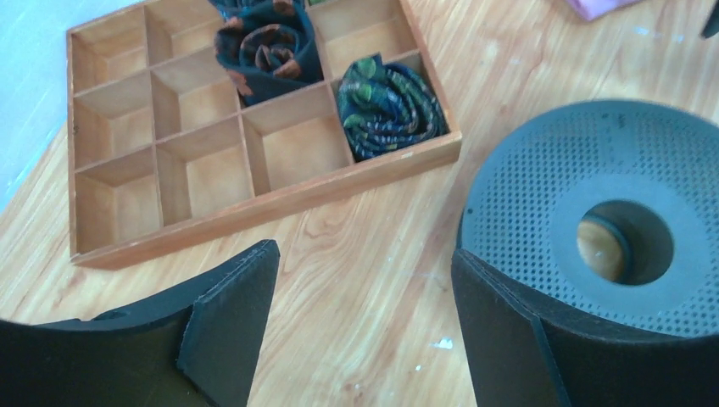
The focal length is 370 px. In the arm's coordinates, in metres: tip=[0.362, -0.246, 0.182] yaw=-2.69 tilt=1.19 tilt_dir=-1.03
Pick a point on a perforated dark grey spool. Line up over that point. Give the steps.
Perforated dark grey spool: pixel (605, 150)
Where the gripper would land: (408, 289)
Offset right in the image ≈ 0.140 m
Offset up in the image ≈ 0.085 m
Image right, in the arm's axes = (cos(yaw), sin(yaw)) = (cos(-2.69), sin(-2.69)) = (-0.900, -0.436)
Image up, in the arm's axes = (-sin(yaw), cos(yaw)) = (0.436, -0.900)
Move = offset right × image right + offset up × image up = 0.140 × (-0.900, -0.436) + 0.085 × (0.436, -0.900) = (-0.089, -0.138) m
New position = tip + move = (0.362, -0.246) + (-0.089, -0.138) = (0.273, -0.384) m
Length of the move = √((-0.089)² + (-0.138)²) = 0.164 m
Already lined up (within 0.02 m)? 0.164 ≥ 0.02, so no
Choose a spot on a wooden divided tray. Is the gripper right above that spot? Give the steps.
Wooden divided tray: pixel (196, 165)
Where the gripper would land: (408, 289)
Offset right in the image ≈ -0.210 m
Offset up in the image ≈ 0.120 m
Image right, in the arm's axes = (cos(yaw), sin(yaw)) = (cos(-2.69), sin(-2.69)) = (-0.900, -0.436)
Image up, in the arm's axes = (-sin(yaw), cos(yaw)) = (0.436, -0.900)
Move = offset right × image right + offset up × image up = -0.210 × (-0.900, -0.436) + 0.120 × (0.436, -0.900) = (0.241, -0.016) m
New position = tip + move = (0.362, -0.246) + (0.241, -0.016) = (0.603, -0.262) m
Length of the move = √(0.241² + (-0.016)²) = 0.242 m
Lined up (within 0.02 m)? 0.242 ≥ 0.02, so no
